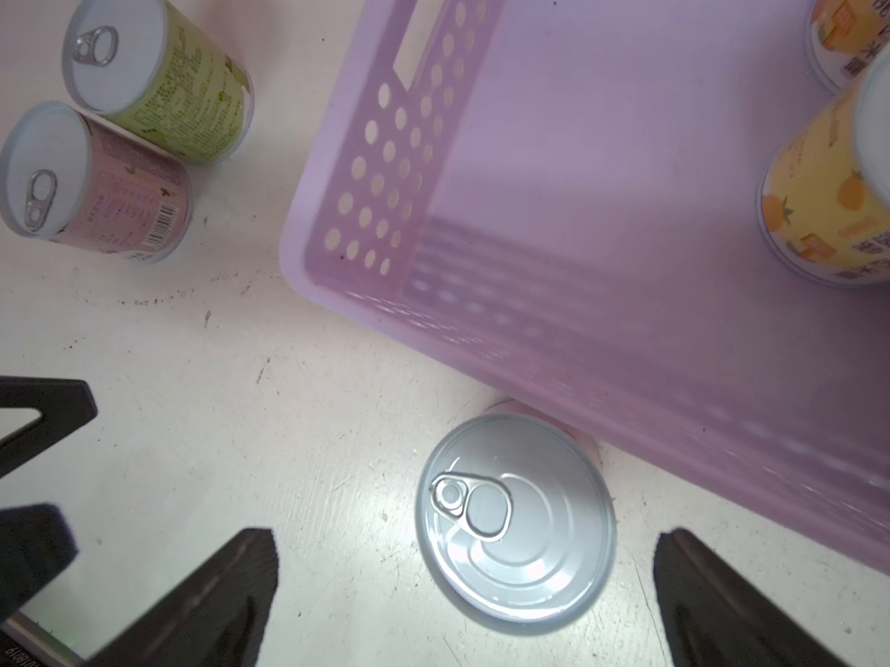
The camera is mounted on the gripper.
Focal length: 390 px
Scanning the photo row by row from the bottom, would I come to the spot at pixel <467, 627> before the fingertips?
yes
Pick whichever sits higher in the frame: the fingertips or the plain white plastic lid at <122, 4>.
the plain white plastic lid at <122, 4>
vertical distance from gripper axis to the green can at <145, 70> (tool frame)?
4.3 in up
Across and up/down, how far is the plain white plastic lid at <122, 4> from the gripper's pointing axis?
7.9 in to the left, 5.6 in up
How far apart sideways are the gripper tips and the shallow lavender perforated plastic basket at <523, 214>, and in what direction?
1.1 in to the right
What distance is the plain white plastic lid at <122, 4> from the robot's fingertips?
roughly 12.8 in
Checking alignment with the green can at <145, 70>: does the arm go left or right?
left
